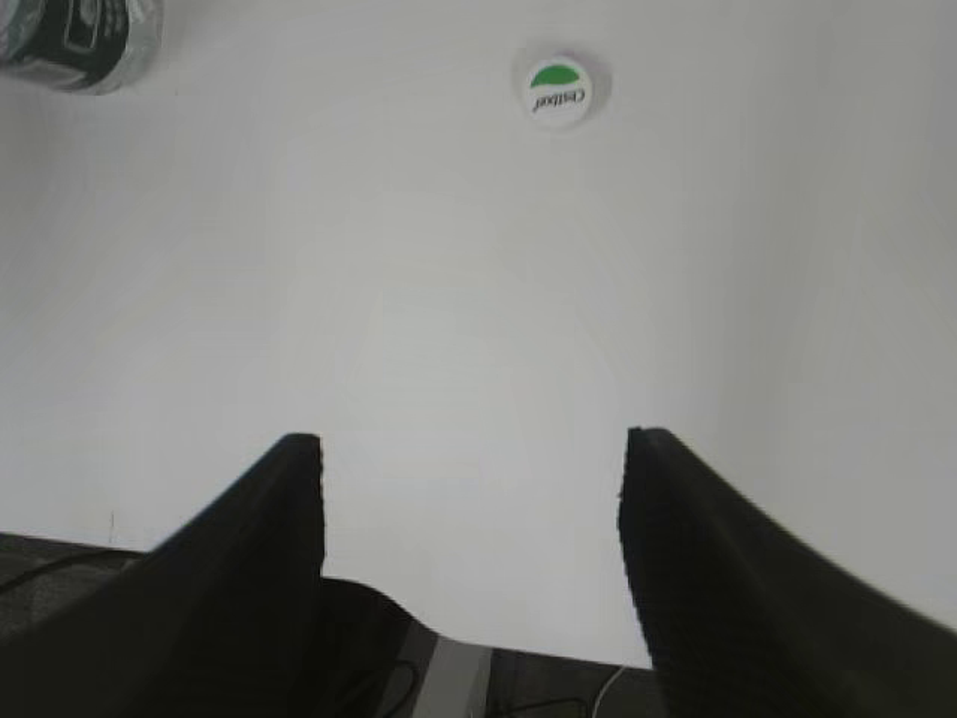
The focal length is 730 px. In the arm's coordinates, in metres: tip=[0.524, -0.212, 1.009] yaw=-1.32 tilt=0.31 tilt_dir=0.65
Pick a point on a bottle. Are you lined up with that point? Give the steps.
Bottle: at (71, 45)
Spot straight below the gripper: (525, 315)
Error right in the picture ~ -0.180 m
Error up in the picture ~ 0.114 m
Picture right, in the arm's axes = (cos(yaw), sin(yaw)) = (cos(-1.32), sin(-1.32)) = (0.248, -0.969)
Picture up, in the arm's axes = (-sin(yaw), cos(yaw)) = (0.969, 0.248)
Move = error right * picture right + error up * picture up = -0.180 * (0.248, -0.969) + 0.114 * (0.969, 0.248) = (0.066, 0.203) m
Target = tip + move = (0.524, -0.212) + (0.066, 0.203) = (0.590, -0.009) m
Distance to move = sqrt(0.066**2 + 0.203**2) = 0.213 m
Lined up (within 0.02 m)? 0.213 >= 0.02, so no
